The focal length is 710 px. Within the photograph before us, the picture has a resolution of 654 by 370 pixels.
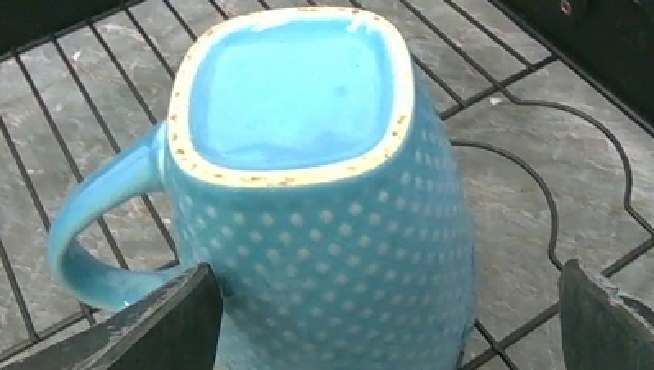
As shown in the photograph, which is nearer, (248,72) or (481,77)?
(248,72)

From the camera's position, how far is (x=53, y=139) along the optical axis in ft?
1.07

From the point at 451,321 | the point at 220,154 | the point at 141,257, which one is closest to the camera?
the point at 220,154

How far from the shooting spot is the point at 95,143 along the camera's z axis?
32.0 cm

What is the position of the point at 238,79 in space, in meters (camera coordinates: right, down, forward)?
(-0.018, -0.022, 0.148)

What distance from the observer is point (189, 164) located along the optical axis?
136 millimetres

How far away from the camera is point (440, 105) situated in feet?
1.02

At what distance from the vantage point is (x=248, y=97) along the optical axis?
14.5 cm

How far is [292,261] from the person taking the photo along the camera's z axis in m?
0.14

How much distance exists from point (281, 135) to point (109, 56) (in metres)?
0.24

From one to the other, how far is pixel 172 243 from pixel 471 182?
0.395 feet

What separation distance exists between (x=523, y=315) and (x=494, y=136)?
0.09 meters

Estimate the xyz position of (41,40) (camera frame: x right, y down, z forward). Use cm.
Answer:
(-12.9, -6.6, 33.7)

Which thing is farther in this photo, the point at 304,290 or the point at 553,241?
the point at 553,241

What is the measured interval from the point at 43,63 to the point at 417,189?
267 millimetres

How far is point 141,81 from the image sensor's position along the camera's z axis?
1.107 ft

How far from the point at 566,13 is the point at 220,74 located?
0.17 meters

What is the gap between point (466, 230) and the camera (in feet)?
0.54

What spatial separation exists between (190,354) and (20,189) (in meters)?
0.21

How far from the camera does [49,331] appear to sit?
10.40 inches

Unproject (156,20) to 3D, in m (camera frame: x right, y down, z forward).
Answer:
(-0.083, -0.081, 0.362)

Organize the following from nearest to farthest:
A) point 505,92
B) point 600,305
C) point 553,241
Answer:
point 600,305 → point 553,241 → point 505,92

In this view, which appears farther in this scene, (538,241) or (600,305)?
(538,241)
